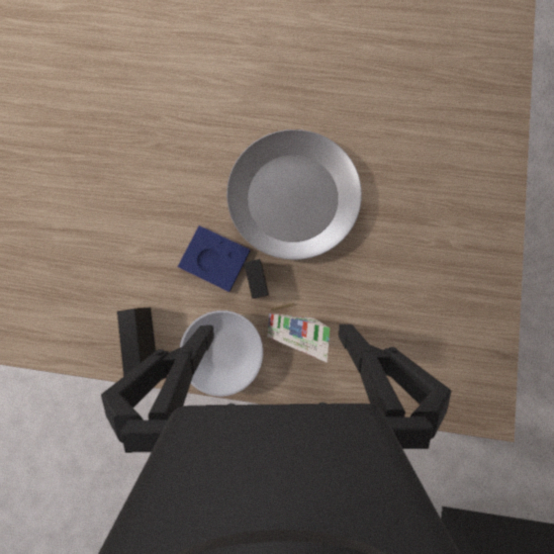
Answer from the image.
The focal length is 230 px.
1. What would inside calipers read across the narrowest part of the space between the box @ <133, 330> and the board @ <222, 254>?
9 centimeters
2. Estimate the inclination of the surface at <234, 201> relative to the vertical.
57 degrees
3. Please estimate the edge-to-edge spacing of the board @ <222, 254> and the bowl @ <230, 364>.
4 centimeters
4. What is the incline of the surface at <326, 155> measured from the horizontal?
31 degrees
